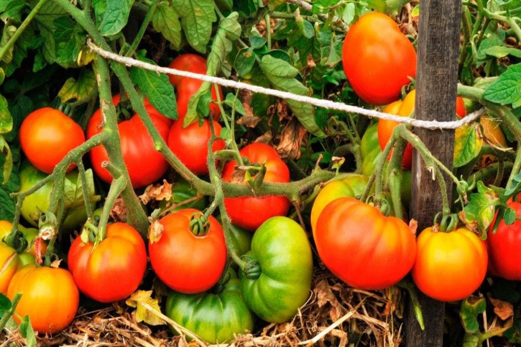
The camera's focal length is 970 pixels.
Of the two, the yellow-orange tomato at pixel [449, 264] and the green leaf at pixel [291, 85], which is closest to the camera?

yellow-orange tomato

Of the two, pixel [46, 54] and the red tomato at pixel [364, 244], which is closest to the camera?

red tomato at pixel [364, 244]

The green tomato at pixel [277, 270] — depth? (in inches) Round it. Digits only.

37

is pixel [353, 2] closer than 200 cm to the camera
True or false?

true

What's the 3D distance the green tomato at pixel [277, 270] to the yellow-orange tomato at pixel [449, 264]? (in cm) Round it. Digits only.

17

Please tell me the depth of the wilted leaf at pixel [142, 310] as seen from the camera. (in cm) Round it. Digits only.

96

